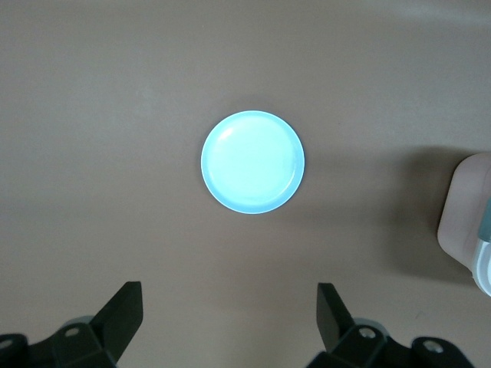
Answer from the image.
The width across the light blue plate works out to 187 mm.
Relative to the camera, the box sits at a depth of 470 mm.
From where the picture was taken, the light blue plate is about 544 mm away.
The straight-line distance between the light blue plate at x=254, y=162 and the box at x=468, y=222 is 363 mm.
